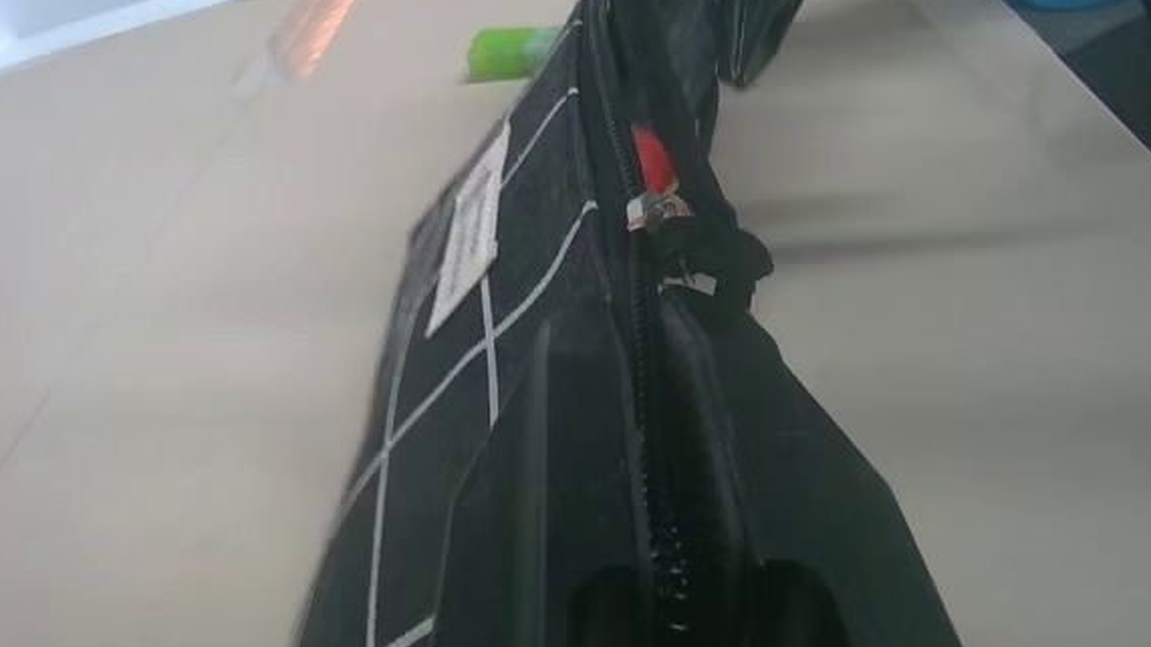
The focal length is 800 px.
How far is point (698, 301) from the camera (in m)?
0.084
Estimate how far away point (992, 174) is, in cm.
24.3
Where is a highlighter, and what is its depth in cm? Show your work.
Location: (519, 49)
Edge pixels: (513, 27), (513, 79)
Apparent size = 79 - 27 = 52 px
Real size ≈ 2.5 cm
Depth = focal length * real size / apparent size = 800 * 2.5 / 52 = 38.5 cm
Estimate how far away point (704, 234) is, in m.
0.099
